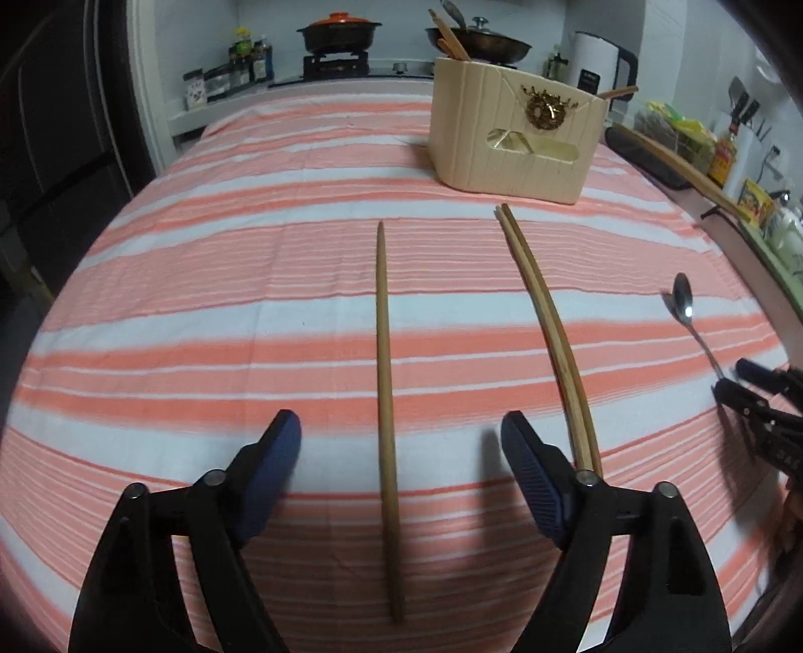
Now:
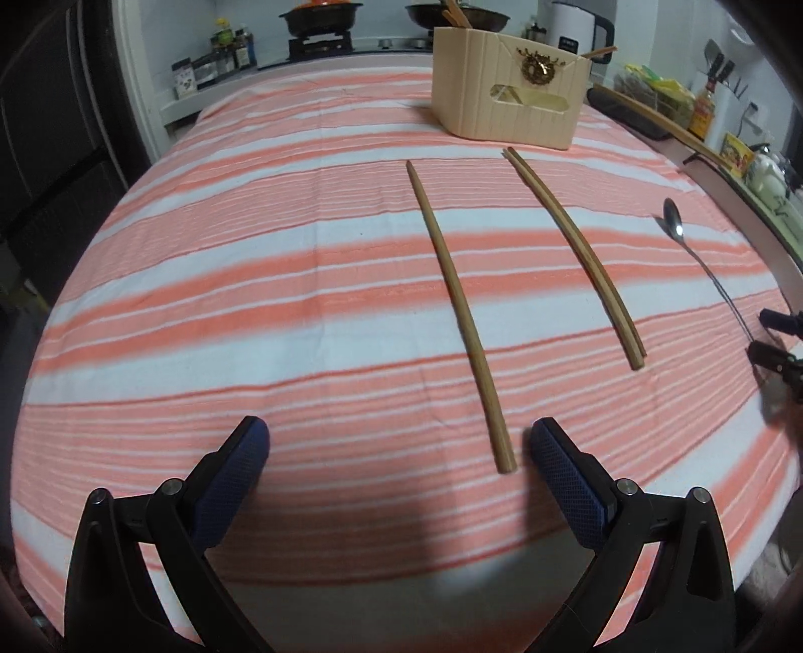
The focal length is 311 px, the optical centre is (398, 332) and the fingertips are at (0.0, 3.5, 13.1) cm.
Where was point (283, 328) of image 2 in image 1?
[208, 430]
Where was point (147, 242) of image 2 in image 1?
[118, 287]
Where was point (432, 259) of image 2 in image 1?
[371, 367]
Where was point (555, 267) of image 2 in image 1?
[519, 382]
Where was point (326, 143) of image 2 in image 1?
[304, 190]
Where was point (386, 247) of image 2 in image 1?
[324, 345]
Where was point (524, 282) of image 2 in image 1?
[473, 404]
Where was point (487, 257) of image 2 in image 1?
[437, 367]
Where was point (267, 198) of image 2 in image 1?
[227, 258]
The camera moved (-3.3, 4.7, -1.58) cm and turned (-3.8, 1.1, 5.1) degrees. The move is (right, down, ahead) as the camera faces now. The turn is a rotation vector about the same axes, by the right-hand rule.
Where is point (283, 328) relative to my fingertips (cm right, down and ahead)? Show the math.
In image 1: (208, 430)
Lens distortion: too large to triangulate
Depth by eye: about 13.6 cm
Right of the camera: about -5.3 cm
Down from the camera: about -0.2 cm
From the fingertips = (right, down, depth) - fingertips = (-5.3, -0.2, 13.6) - (0.0, 3.5, 13.1) = (-5.3, -3.7, 0.5) cm
Between the fingers? no
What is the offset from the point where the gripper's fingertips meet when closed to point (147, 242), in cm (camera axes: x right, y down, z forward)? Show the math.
In image 1: (118, 287)
Lens distortion: too large to triangulate
Depth by eye: about 18.5 cm
Right of the camera: about -20.7 cm
Down from the camera: about -7.4 cm
From the fingertips = (right, down, depth) - fingertips = (-20.7, -7.4, 18.5) - (0.0, 3.5, 13.1) = (-20.7, -10.9, 5.4) cm
Between the fingers? no
